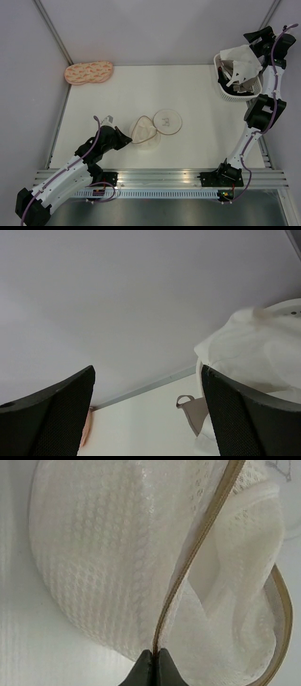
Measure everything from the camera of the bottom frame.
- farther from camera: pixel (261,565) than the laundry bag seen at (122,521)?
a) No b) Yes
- b)
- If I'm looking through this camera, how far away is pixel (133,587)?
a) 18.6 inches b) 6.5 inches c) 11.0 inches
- b)
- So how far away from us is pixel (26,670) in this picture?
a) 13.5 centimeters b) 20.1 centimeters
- b)
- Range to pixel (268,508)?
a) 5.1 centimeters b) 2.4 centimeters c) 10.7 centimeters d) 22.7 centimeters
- d)
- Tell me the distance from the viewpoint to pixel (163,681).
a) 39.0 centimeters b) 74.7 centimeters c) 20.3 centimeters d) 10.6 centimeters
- d)
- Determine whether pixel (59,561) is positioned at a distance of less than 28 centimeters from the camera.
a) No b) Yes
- b)
